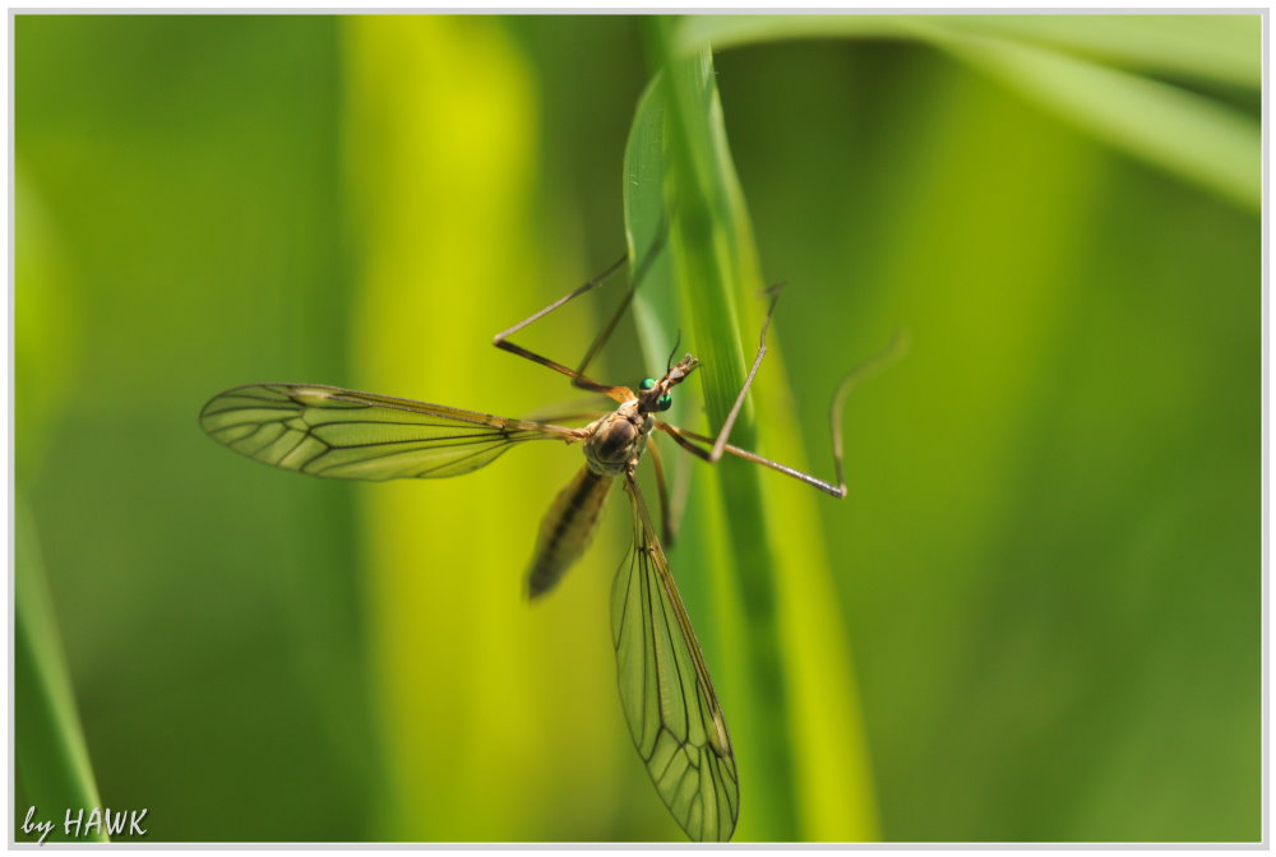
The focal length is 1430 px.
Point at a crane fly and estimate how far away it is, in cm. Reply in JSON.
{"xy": [563, 533], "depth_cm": 6.9}
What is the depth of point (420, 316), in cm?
6.8
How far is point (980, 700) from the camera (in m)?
0.080
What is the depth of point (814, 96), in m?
0.084
